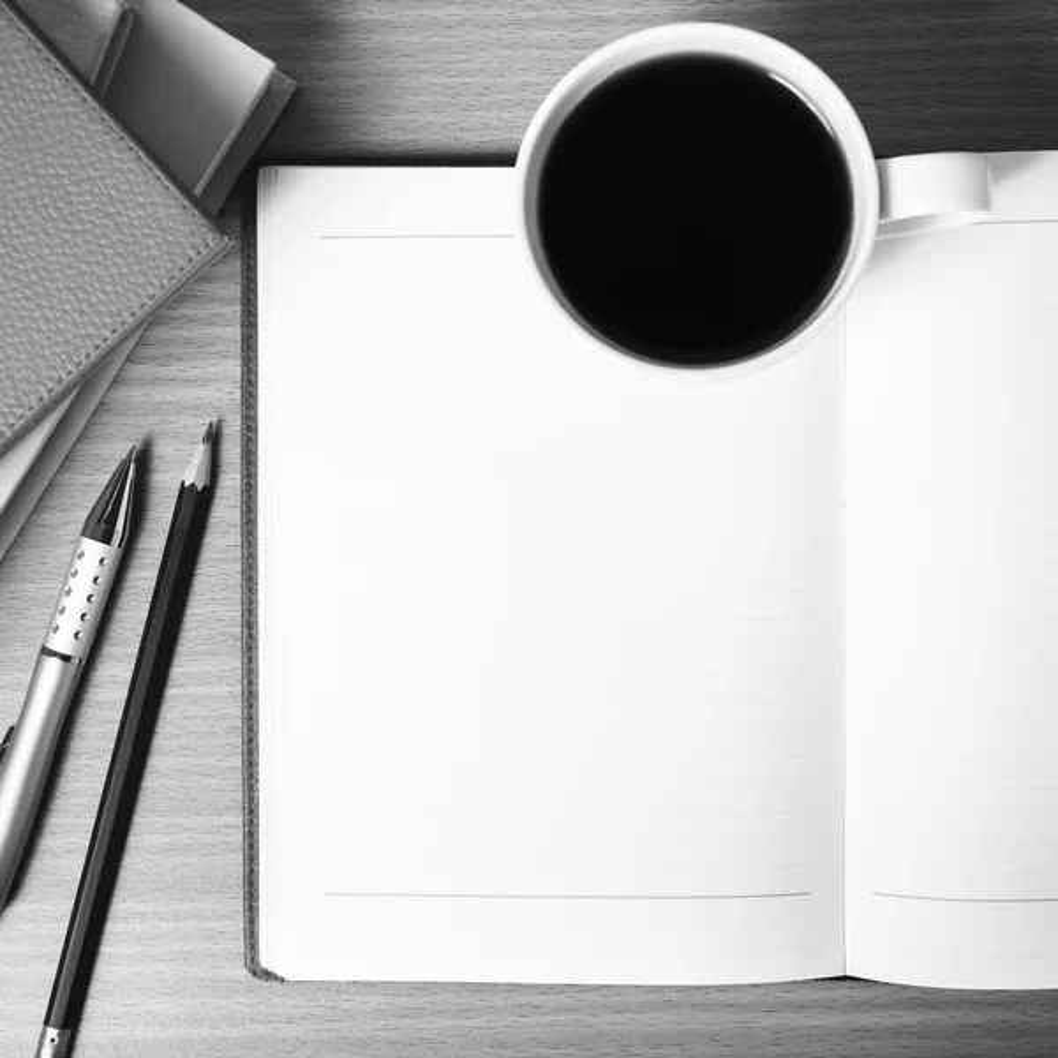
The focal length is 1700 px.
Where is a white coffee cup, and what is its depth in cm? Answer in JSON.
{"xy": [870, 178], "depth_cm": 38.3}
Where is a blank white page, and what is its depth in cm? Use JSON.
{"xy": [533, 619], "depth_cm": 45.2}
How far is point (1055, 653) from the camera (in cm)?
44.6
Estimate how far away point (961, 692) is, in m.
0.45
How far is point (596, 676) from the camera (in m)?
0.45
